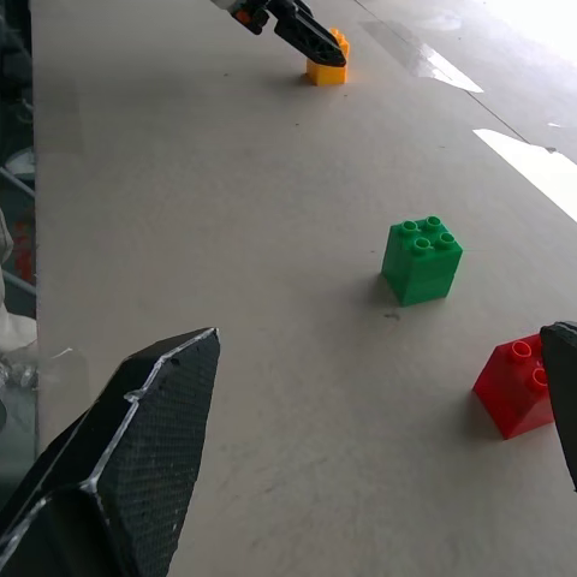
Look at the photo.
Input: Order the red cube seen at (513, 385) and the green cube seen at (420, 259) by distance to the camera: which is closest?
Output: red cube
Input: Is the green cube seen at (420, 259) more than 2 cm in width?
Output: Yes
